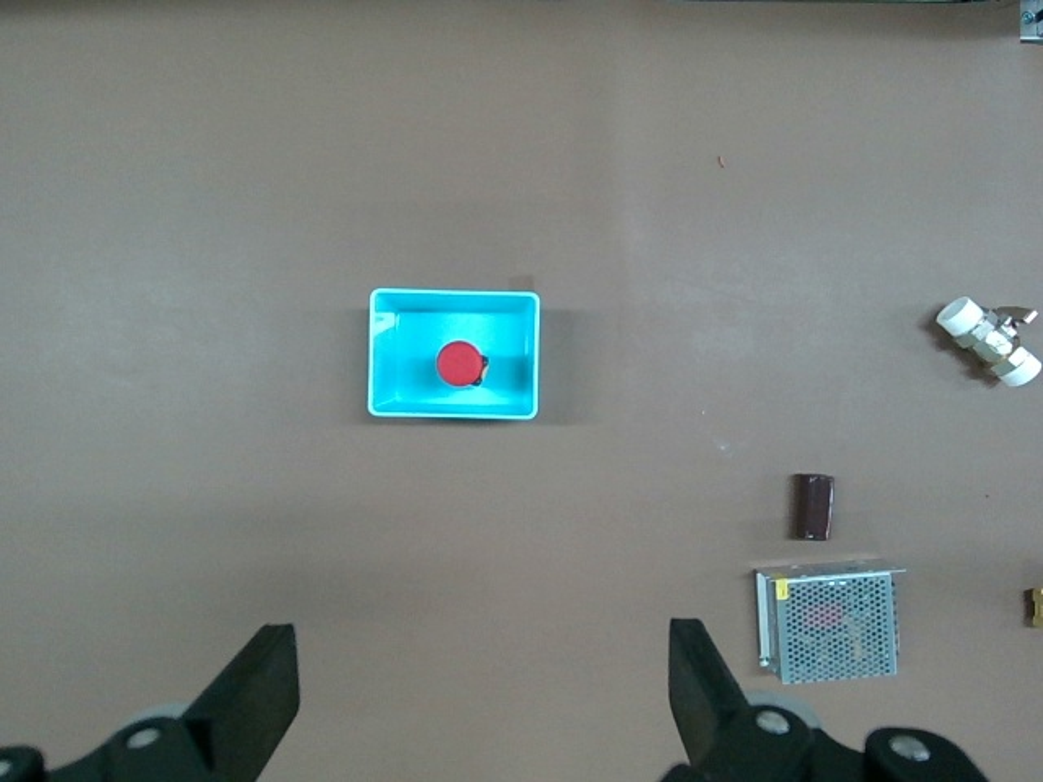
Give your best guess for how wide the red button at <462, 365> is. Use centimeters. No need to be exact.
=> 4 cm
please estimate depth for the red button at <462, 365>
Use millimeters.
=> 521 mm
